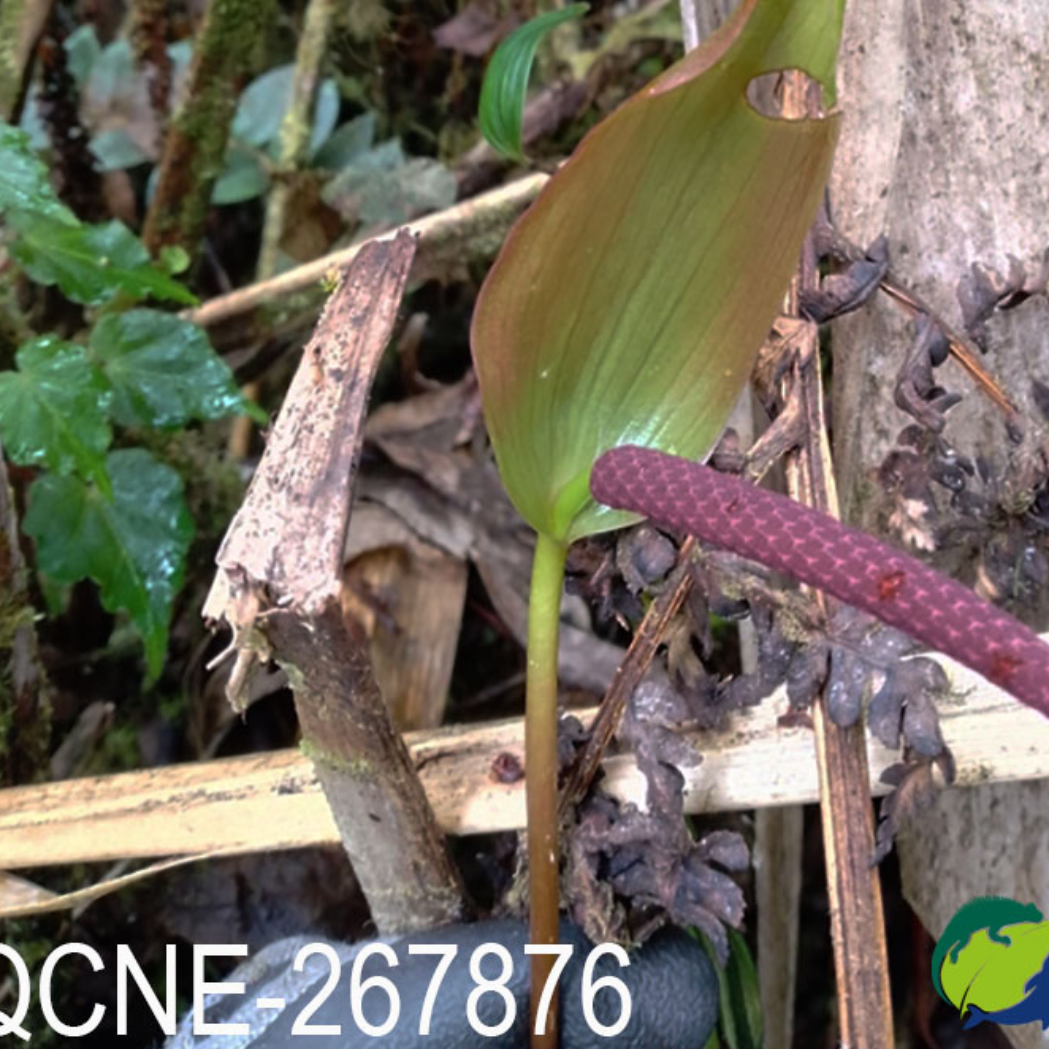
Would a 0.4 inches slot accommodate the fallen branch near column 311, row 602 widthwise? No.
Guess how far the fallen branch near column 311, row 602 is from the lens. About 12.8 inches.
